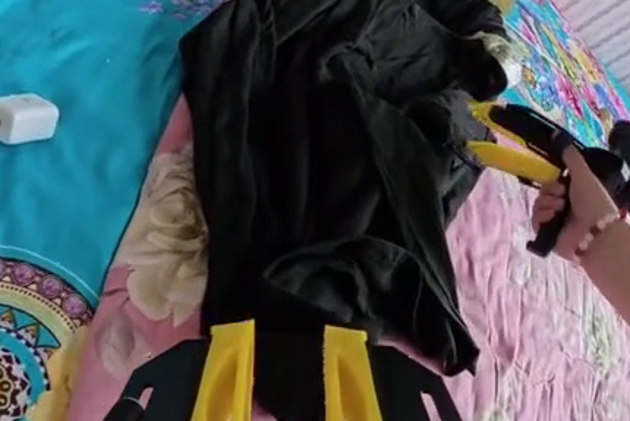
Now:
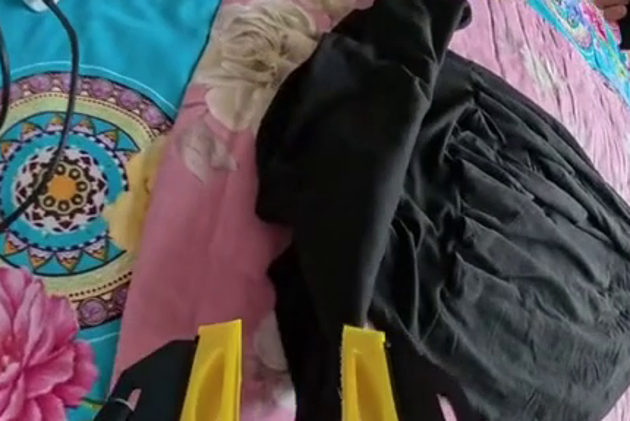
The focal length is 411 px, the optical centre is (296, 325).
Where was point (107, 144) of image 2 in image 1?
[28, 340]
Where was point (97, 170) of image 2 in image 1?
[19, 369]
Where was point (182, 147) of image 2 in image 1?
[101, 345]
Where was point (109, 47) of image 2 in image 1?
[32, 221]
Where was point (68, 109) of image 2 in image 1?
out of view
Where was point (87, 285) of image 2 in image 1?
out of view
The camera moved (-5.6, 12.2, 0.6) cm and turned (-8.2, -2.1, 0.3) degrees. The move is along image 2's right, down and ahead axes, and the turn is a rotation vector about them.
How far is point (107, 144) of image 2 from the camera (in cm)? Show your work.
Same point in image 1: (28, 340)
Lens distortion: too large to triangulate
Depth by eye ≈ 30.7 cm
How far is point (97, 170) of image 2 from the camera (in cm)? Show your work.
Same point in image 1: (19, 369)
Lens distortion: too large to triangulate
Depth by eye ≈ 30.3 cm
